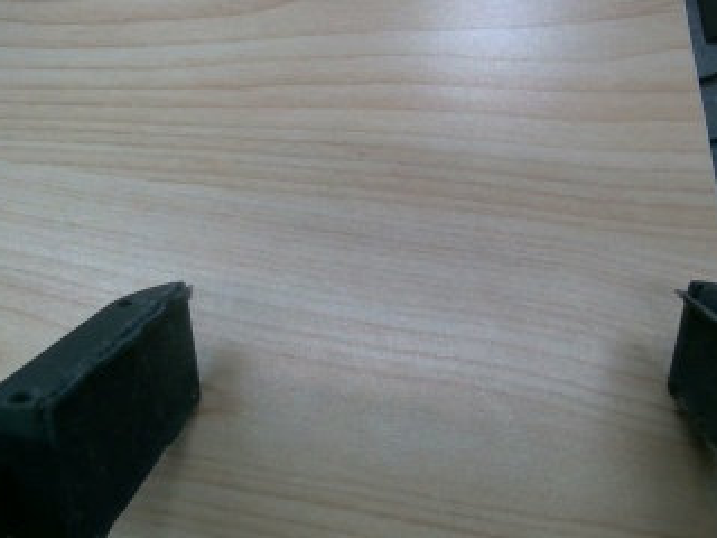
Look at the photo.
Guess how far the spot at pixel [480, 279] is from the lens. Answer in metres. Format: JSON
Answer: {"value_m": 0.105}
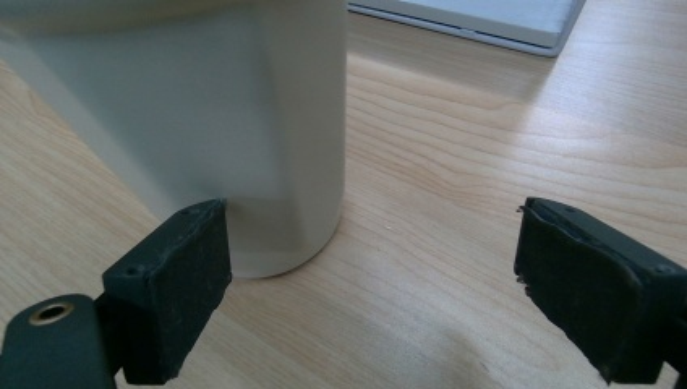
Guess how far the spot at pixel [263, 21] is from the lens. Answer in metres. Format: JSON
Answer: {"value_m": 0.069}
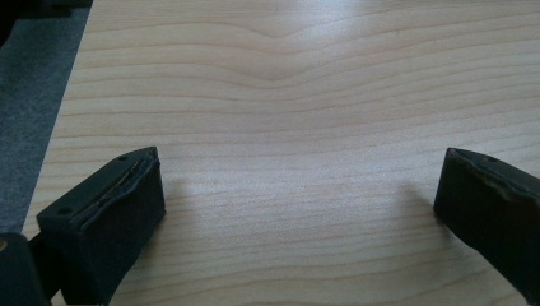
Guess how far the spot at pixel [409, 288] is from the lens. Answer in metres. Format: JSON
Answer: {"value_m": 0.089}
